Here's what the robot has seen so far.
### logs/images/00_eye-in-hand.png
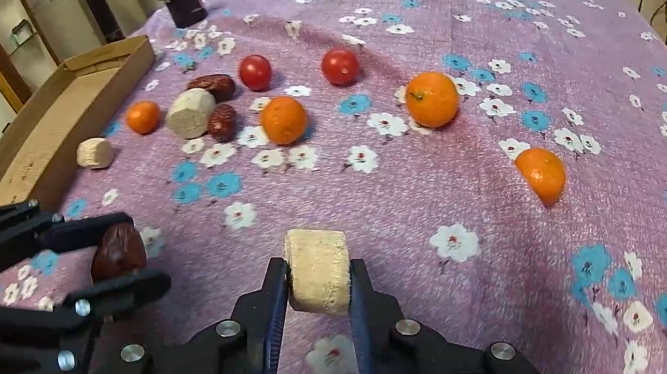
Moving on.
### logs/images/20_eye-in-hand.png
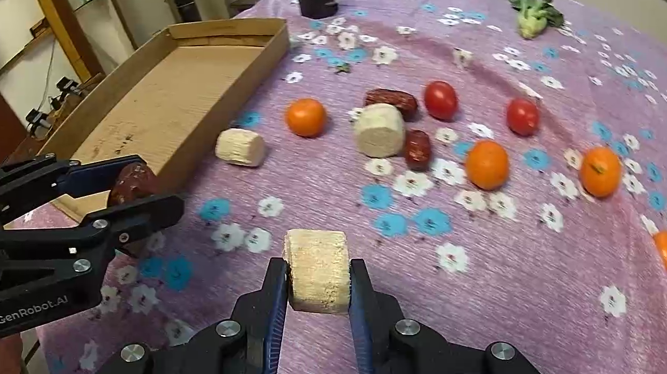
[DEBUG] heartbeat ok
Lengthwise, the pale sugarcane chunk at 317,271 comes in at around 30 mm.
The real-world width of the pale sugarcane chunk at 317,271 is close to 20 mm.
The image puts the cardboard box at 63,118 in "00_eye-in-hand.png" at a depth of 325 mm.
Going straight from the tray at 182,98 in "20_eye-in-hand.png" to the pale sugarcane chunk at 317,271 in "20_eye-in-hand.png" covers 293 mm.
